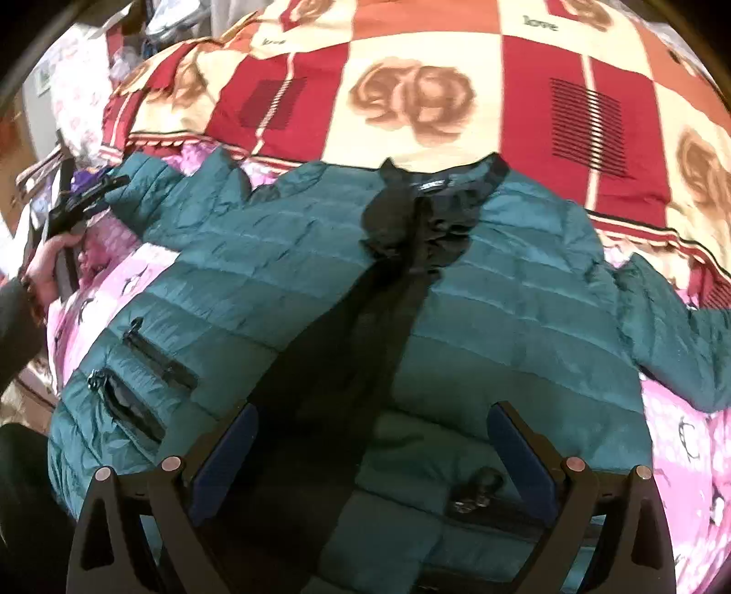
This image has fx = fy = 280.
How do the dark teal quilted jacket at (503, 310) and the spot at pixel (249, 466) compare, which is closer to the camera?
The spot at pixel (249, 466)
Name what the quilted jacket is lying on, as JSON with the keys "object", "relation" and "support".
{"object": "quilted jacket", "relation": "on", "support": "patterned bedding"}
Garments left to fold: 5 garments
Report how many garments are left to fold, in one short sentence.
There are 5 garments left to fold.
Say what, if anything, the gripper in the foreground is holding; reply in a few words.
Nothing, its jaws are open
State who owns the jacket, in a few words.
Can't tell from the photo
